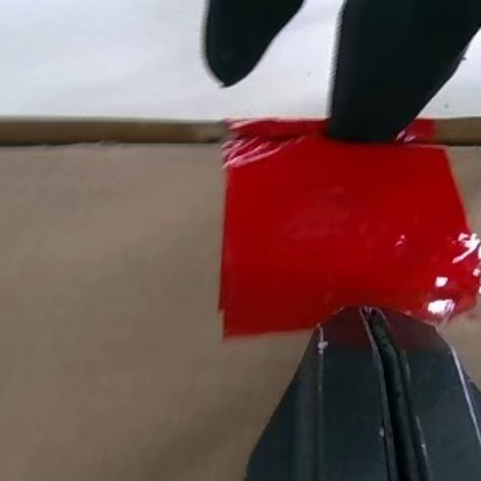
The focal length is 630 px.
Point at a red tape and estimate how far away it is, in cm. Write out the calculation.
Position in the image: (335, 225)
Edges: (225, 228), (469, 228)
Size in pixels = 469 - 225 = 244 px
Physical size: about 4.5 cm
Distance = focal length * physical size / size in pixels = 630 * 4.5 / 244 = 11.6 cm
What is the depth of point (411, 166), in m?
0.12
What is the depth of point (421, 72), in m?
0.11
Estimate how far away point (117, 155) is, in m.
0.12
